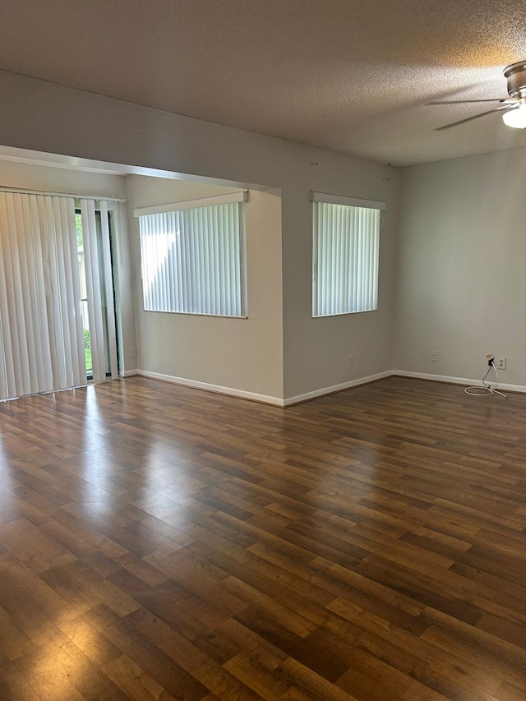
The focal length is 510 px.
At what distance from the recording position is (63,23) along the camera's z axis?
2.47 meters

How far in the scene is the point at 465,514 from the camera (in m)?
2.89

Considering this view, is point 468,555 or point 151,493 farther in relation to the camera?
point 151,493

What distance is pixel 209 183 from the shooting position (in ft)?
14.8

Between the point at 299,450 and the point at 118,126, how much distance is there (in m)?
2.70

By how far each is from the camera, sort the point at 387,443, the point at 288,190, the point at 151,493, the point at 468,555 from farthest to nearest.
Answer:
the point at 288,190 > the point at 387,443 > the point at 151,493 > the point at 468,555

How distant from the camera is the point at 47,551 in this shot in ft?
8.45

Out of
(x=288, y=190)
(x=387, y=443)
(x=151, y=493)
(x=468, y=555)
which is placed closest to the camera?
(x=468, y=555)

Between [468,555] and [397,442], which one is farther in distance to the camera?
[397,442]

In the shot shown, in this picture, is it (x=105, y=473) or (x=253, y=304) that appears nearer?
(x=105, y=473)

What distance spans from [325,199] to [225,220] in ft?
3.47

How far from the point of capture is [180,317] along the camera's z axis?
6.13 m

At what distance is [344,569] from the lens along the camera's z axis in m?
2.39

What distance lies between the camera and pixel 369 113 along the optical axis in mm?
3955

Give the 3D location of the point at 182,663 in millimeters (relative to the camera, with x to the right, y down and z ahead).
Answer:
(-289, 1117, 1831)

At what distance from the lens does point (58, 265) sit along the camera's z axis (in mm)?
5777

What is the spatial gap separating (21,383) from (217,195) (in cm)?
294

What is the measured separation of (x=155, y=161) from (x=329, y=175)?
213 centimetres

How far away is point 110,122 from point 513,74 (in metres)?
2.62

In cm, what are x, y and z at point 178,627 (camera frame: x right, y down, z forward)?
(-33, 109, 202)

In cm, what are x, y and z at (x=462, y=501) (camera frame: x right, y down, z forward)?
(118, 90, 304)

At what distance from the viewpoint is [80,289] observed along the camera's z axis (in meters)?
6.00

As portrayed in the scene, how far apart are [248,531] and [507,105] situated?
3.20 meters
